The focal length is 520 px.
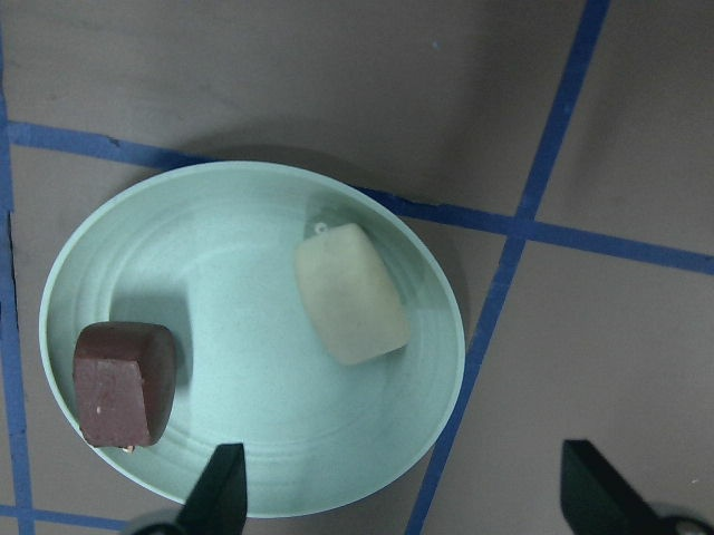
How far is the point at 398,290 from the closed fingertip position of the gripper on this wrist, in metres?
0.106

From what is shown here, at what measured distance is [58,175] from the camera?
0.232 metres

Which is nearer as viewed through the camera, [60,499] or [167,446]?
[167,446]

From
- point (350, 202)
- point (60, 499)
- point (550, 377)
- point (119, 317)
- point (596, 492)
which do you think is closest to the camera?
point (596, 492)

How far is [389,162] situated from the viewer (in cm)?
23.4

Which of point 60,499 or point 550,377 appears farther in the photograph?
point 60,499

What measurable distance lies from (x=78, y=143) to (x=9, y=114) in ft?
0.098

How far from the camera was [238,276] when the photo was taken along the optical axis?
0.826ft

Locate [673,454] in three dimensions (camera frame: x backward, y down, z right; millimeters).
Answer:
(-311, 112, 189)

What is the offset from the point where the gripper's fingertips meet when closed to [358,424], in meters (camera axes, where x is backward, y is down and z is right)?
(-0.129, 0.029, -0.013)

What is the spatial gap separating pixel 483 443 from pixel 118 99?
26.1cm

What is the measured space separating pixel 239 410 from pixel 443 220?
0.152 meters

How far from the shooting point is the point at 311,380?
10.96 inches

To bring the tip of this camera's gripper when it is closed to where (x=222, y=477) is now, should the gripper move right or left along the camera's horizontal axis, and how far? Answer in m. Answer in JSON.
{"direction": "left", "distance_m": 0.046}

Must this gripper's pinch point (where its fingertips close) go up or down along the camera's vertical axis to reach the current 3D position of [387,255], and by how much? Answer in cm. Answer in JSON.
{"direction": "up", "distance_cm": 6.4}

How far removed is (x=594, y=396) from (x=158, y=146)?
10.28 inches

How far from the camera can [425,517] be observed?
32.8 centimetres

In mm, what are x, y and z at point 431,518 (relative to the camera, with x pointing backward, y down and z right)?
(-328, 158, 45)

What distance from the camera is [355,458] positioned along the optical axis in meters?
0.290

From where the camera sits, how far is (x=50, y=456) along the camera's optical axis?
0.982ft

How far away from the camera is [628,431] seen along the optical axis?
0.302m

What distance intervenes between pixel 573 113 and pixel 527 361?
13.0cm

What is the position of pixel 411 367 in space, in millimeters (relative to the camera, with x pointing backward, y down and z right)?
(-271, 51, 27)

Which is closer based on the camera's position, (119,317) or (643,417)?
(119,317)

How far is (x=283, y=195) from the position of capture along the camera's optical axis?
231 mm

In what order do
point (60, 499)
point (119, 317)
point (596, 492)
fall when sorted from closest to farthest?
point (596, 492), point (119, 317), point (60, 499)

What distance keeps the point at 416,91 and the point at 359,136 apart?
0.031 metres
